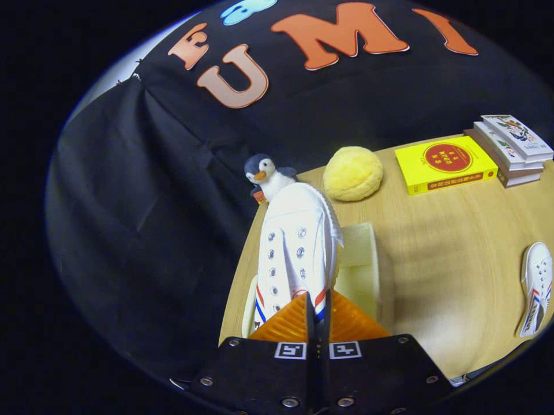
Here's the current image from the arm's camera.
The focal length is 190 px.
In camera coordinates, the penguin toy at pixel (267, 175) has a depth of 59.5cm.
The camera's distance to the table at pixel (450, 247) comes out to 24.9cm.
Between the surface at (209, 246) and the white shoe at pixel (296, 251), the one that lies farther from the camera is the surface at (209, 246).
